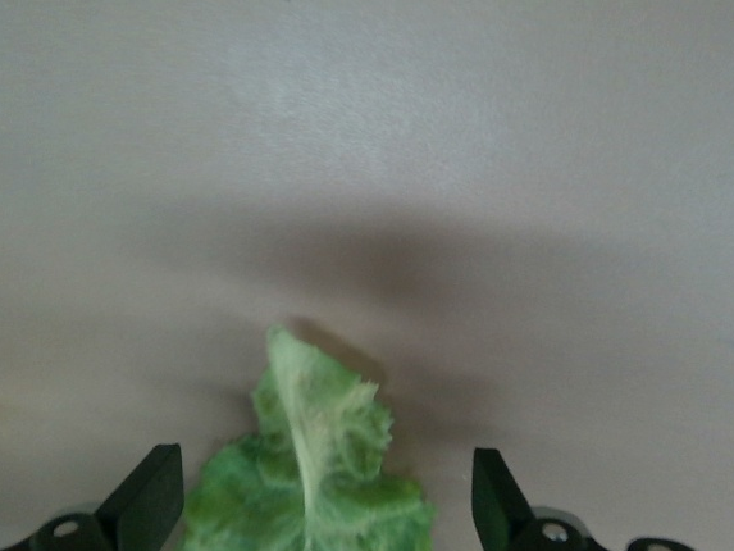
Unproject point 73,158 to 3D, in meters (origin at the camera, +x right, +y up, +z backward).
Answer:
(-0.121, 0.048, -0.203)

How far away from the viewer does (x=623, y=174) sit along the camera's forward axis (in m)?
0.198

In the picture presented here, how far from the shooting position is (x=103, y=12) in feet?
0.630

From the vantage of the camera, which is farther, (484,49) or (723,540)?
(723,540)

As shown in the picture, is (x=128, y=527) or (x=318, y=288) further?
(x=318, y=288)

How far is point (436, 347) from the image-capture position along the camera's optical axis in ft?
0.703

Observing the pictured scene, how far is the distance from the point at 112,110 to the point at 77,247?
6.0 centimetres

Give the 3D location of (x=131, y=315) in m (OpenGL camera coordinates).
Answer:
(-0.103, -0.018, -0.215)

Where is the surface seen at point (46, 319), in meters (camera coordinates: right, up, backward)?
(-0.141, -0.020, -0.216)

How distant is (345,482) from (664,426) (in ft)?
0.468

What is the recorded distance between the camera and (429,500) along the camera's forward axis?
22.8 centimetres

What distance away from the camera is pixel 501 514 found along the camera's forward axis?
0.379 feet

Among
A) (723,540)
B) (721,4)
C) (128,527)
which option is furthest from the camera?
(723,540)

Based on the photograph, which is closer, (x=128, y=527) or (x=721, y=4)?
(x=128, y=527)

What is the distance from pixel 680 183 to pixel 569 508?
150 millimetres

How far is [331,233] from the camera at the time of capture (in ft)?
0.676

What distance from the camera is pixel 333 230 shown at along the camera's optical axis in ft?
0.675

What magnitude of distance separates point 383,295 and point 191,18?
133 mm

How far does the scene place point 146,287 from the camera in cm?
21.2

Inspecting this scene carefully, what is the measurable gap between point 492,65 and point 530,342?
4.49 inches

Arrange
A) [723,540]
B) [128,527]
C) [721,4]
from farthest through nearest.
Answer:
[723,540], [721,4], [128,527]

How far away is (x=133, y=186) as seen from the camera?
20.4 centimetres

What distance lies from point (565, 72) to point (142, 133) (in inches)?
6.68
